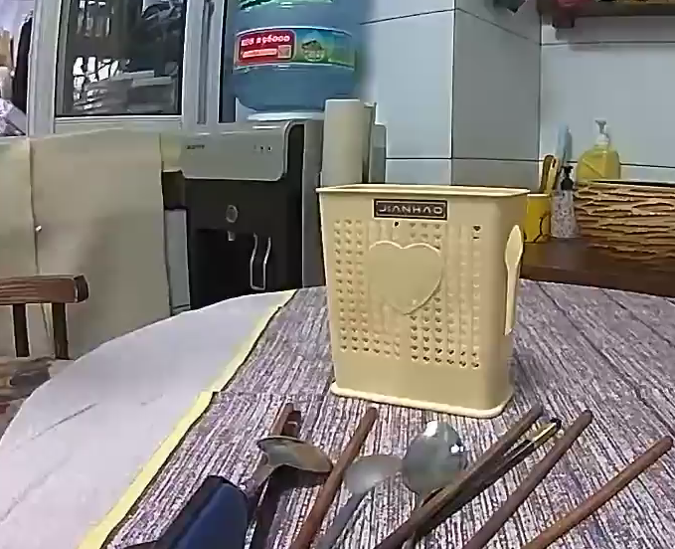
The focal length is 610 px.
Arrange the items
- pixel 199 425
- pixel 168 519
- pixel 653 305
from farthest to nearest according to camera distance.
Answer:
pixel 653 305
pixel 199 425
pixel 168 519

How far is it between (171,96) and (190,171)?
207mm

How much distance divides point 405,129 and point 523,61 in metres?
0.37

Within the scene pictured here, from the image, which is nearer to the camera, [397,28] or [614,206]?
[614,206]

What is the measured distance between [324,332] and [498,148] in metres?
0.82

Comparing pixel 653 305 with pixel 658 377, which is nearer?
pixel 658 377

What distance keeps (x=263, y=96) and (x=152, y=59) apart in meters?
0.32

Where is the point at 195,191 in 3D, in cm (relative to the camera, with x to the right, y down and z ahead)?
(-29.6, -16.8, 123.0)

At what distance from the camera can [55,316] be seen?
36.39 inches

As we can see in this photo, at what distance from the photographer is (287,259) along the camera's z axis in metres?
1.09

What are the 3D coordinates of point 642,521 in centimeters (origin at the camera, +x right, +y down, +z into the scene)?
(14.9, 12.6, 26.2)

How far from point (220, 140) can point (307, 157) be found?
195 millimetres

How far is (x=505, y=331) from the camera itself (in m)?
0.41

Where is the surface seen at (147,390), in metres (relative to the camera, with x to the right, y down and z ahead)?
(-0.160, 0.091, 0.484)

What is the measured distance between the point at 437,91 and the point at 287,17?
329mm

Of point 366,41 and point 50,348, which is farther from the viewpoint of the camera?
point 366,41

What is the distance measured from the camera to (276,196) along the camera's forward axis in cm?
107.8

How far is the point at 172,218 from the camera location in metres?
1.27

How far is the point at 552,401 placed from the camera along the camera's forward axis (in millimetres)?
425

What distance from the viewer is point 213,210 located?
3.954 ft

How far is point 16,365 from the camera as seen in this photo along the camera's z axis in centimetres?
87.2

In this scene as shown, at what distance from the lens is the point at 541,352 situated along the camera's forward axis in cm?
53.6

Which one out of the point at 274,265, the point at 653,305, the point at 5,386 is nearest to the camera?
the point at 653,305
